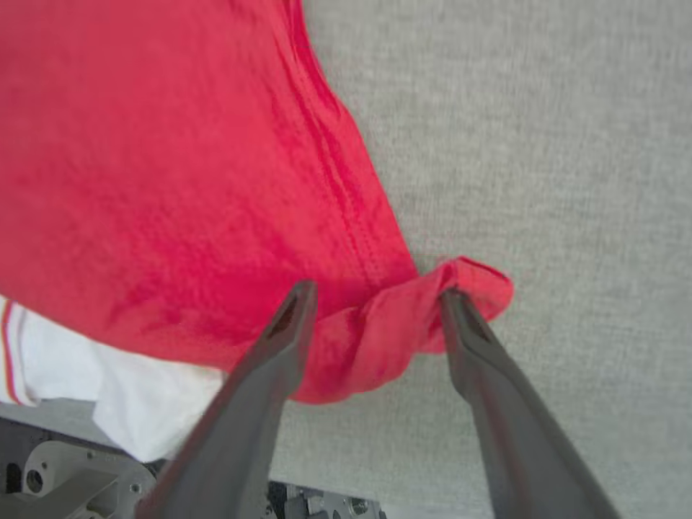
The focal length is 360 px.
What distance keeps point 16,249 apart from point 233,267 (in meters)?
0.08

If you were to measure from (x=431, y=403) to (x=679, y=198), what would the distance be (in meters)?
0.11

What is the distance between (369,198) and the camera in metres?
0.12

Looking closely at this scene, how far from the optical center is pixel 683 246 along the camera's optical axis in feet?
0.38

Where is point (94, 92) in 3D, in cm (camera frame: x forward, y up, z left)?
(13.3, 6.2, 9.4)

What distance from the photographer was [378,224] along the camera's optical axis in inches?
4.91

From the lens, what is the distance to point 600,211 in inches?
4.59

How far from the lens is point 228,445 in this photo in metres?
0.06

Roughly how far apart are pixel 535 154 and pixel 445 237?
4.1 centimetres

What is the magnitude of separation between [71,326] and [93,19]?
4.56 inches

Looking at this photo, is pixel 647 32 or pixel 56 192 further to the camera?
pixel 56 192

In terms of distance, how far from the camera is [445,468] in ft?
0.46

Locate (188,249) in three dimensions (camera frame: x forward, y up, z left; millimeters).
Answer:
(135, 4, 59)

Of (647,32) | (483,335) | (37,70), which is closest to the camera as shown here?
(483,335)

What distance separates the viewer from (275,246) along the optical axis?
0.13 meters

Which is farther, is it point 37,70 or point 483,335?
point 37,70

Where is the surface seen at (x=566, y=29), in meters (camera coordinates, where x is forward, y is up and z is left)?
(0.112, 0.077, -0.074)

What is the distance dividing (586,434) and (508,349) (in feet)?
0.15

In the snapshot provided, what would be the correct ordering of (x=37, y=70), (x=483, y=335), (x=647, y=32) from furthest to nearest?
(x=37, y=70) > (x=647, y=32) > (x=483, y=335)

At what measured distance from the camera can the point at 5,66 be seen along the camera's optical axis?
5.39 inches

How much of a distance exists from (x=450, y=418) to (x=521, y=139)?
0.345 feet

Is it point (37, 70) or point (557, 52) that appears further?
point (37, 70)

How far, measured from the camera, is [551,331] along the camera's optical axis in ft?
0.40
